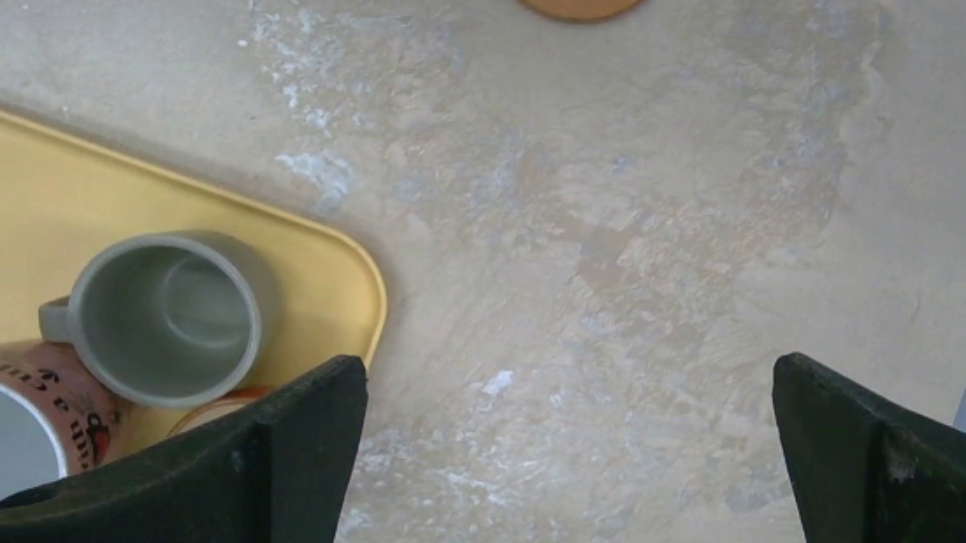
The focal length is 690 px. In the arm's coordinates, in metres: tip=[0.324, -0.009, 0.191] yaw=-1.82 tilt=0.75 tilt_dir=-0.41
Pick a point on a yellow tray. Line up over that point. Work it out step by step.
Yellow tray: at (76, 195)
Going straight down, the gripper lands at: (517, 269)
Error right in the picture ~ -0.186 m
Error up in the picture ~ 0.037 m
Picture right, in the arm's axes = (cos(yaw), sin(yaw)) = (cos(-1.82), sin(-1.82)) = (-0.247, -0.969)
Picture up, in the arm's axes = (-sin(yaw), cos(yaw)) = (0.969, -0.247)
Move = error right * picture right + error up * picture up = -0.186 * (-0.247, -0.969) + 0.037 * (0.969, -0.247) = (0.082, 0.171) m
Target = tip + move = (0.324, -0.009) + (0.082, 0.171) = (0.406, 0.162) m
Length of the move = sqrt(0.082**2 + 0.171**2) = 0.190 m
Lined up already (within 0.02 m)? 0.190 >= 0.02, so no
